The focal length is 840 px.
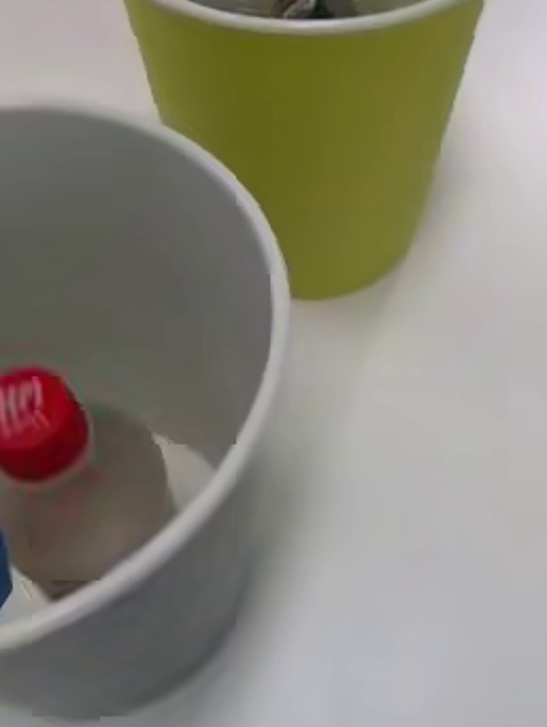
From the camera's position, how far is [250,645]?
17.23 inches

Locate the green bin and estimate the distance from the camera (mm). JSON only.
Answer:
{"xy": [326, 117], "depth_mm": 392}

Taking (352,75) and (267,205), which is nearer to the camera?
(352,75)

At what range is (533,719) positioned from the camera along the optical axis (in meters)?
0.411

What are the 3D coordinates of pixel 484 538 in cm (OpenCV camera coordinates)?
(11.6, 9.6, 46.0)

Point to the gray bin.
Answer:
[211, 585]

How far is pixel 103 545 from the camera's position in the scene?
33.0cm

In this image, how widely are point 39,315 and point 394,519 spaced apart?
0.219 m

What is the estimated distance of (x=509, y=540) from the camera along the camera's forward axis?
458mm

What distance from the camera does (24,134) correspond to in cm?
32.9

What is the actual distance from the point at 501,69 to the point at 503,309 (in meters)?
0.241

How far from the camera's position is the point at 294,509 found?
475 millimetres

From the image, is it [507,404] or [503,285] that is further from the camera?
[503,285]

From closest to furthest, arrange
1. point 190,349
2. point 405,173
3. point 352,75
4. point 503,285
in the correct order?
point 352,75, point 190,349, point 405,173, point 503,285

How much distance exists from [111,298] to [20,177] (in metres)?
0.076

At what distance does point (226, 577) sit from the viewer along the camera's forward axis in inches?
13.26

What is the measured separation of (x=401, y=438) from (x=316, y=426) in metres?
0.051

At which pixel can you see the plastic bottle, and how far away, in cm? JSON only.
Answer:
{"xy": [58, 481], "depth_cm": 30.6}

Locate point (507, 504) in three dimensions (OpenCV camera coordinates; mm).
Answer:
(132, 80, 469)

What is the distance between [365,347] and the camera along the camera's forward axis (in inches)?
20.77
